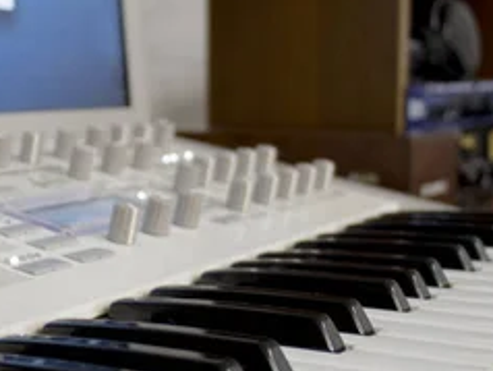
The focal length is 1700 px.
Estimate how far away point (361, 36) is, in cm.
197.3
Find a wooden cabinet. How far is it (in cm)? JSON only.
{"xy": [346, 9], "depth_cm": 197.9}
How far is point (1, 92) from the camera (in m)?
1.708
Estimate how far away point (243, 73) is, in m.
2.093
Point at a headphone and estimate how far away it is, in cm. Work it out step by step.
Location: (448, 42)
Edges: (436, 79), (460, 1)
Size in the image = √((460 - 436)² + (79 - 1)²) = 82 px
Physical size ≈ 10.6 cm
Depth = focal length × physical size / size in the image = 1700 × 10.6 / 82 = 219.8 cm
